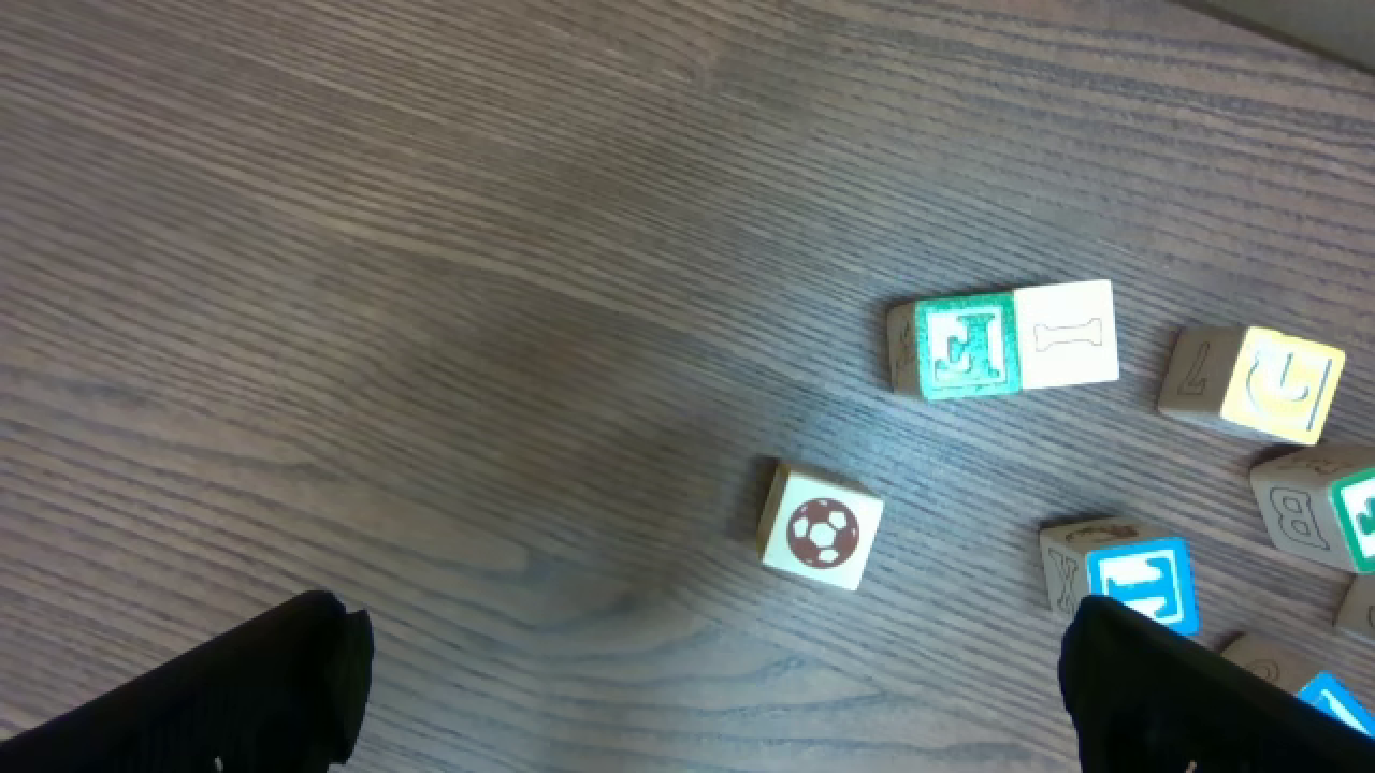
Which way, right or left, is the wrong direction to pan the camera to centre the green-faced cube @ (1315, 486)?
left
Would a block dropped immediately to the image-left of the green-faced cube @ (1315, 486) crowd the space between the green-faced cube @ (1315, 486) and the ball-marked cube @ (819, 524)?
yes
